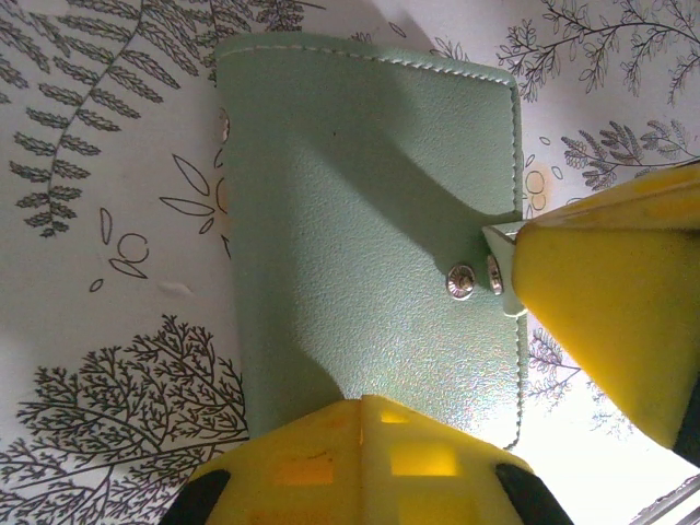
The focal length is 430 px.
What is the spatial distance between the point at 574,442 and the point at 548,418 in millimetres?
20

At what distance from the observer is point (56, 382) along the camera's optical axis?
0.081 meters

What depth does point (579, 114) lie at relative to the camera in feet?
0.492

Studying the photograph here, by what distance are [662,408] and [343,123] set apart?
7.3 centimetres

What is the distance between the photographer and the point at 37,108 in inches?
3.04

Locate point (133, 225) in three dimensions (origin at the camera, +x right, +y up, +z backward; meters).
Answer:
(-0.044, 0.008, -0.086)

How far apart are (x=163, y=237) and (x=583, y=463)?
16.9 centimetres

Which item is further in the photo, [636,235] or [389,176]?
[389,176]

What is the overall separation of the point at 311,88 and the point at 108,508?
0.309 feet

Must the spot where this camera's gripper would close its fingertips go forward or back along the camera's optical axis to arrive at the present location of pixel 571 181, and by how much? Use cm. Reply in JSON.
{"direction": "forward", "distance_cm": 5.6}

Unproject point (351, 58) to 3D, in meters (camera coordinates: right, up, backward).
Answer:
(0.000, 0.042, -0.086)

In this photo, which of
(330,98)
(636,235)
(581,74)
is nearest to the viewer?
(636,235)

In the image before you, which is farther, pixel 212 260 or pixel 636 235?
pixel 212 260

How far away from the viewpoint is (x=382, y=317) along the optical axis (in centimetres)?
9.2

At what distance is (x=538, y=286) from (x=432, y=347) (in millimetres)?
29

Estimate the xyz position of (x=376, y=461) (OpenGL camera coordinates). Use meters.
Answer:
(0.004, -0.030, -0.065)

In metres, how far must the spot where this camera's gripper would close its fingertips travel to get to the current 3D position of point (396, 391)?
0.010

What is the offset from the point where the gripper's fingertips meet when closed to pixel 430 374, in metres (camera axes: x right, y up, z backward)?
(0.016, 0.008, -0.005)

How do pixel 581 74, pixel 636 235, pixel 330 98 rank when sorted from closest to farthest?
1. pixel 636 235
2. pixel 330 98
3. pixel 581 74

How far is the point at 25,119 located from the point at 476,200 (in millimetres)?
93

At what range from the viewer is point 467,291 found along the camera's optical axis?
0.102 metres

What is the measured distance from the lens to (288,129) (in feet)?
0.268

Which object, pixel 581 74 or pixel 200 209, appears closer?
pixel 200 209

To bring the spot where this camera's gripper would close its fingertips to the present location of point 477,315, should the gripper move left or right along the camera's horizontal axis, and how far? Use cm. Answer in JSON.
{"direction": "right", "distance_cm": 2.8}

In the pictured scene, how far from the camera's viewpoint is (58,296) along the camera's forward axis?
0.080m

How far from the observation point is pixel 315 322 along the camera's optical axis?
87 millimetres

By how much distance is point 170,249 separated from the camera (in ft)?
0.293
